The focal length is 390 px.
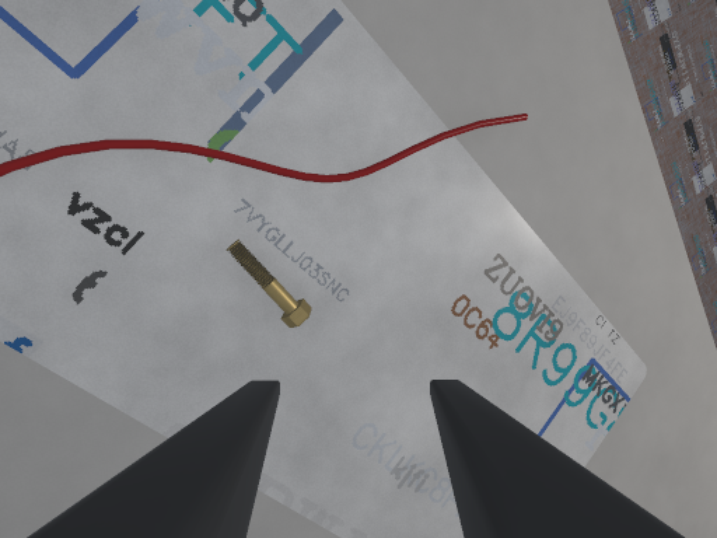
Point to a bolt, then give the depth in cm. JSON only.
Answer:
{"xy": [272, 287], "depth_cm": 18.0}

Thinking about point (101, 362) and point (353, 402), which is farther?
point (353, 402)

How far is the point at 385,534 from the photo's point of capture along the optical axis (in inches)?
8.97

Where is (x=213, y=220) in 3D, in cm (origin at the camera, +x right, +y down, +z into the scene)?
(-6.6, -2.2, 17.7)

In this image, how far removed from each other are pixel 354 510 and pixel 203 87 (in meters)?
0.23

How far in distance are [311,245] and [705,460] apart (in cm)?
37.7

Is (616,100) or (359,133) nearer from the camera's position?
(359,133)

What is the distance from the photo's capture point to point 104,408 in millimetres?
172

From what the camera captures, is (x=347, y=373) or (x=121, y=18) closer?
(x=121, y=18)

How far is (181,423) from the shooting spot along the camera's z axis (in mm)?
183

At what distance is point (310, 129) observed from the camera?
0.613ft

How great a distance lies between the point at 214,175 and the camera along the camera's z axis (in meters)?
0.17

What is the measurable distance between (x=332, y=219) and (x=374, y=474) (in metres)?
0.14

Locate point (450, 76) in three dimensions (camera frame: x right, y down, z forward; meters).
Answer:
(0.049, -0.103, 0.208)

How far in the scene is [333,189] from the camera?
19.4 centimetres

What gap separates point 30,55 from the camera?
5.88 inches

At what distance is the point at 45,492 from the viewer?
168 mm

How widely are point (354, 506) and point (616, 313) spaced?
0.702ft
